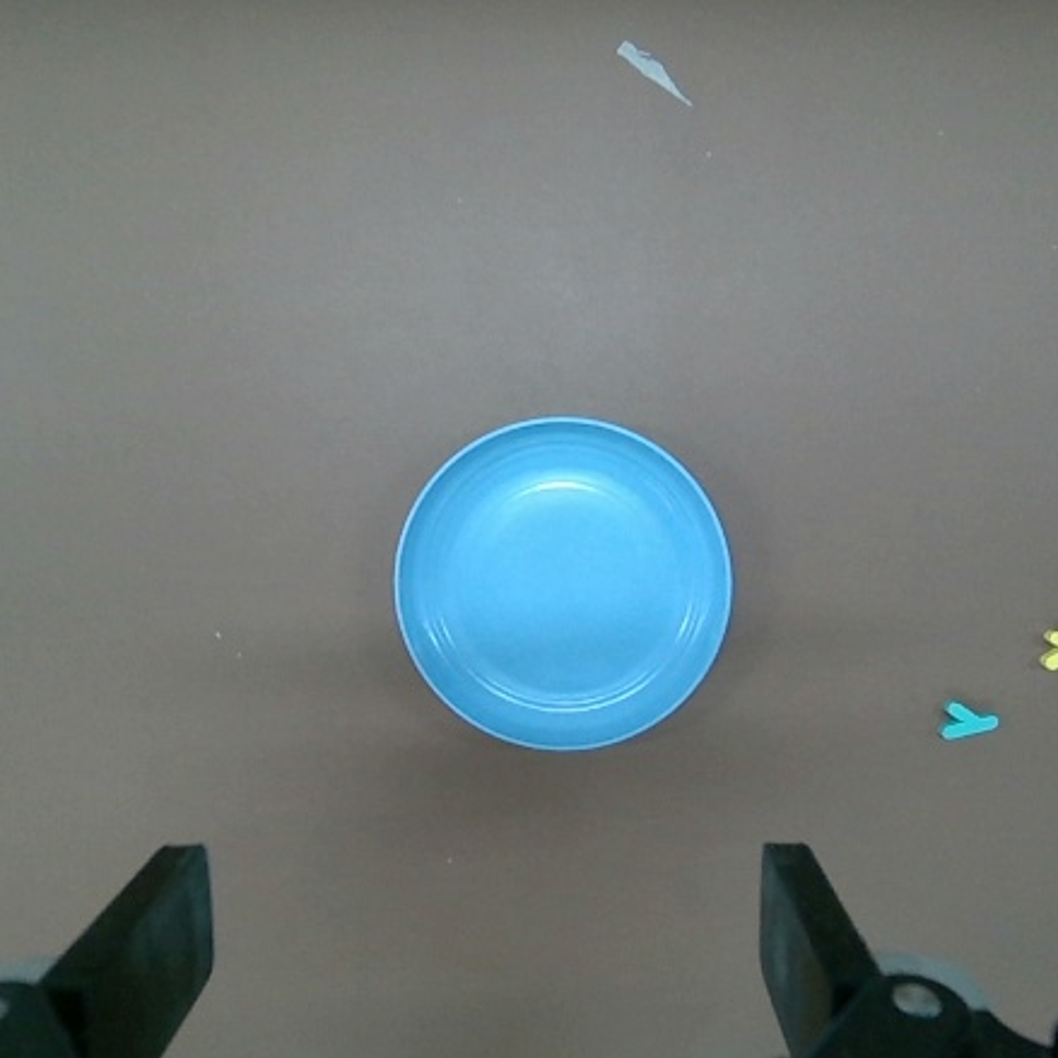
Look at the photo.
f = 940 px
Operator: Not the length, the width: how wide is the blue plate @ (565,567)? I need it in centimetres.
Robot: Roughly 19.6 centimeters.
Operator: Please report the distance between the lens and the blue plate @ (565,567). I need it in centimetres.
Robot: About 56.4 centimeters from the camera.
